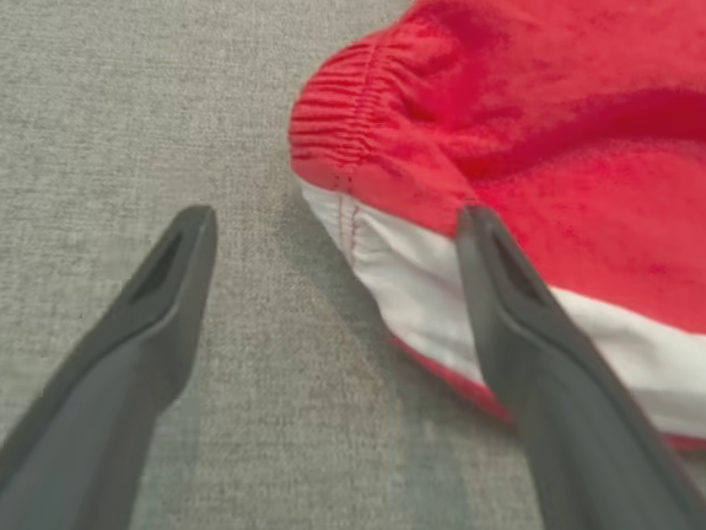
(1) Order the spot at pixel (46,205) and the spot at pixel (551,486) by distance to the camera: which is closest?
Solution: the spot at pixel (551,486)
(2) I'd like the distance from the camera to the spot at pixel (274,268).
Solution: 139 mm
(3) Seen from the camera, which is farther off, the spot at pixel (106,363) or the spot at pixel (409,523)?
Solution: the spot at pixel (409,523)
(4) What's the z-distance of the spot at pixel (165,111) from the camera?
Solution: 159 mm
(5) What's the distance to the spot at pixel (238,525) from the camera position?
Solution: 113 mm
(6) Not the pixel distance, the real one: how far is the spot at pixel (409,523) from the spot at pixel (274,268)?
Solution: 59 mm
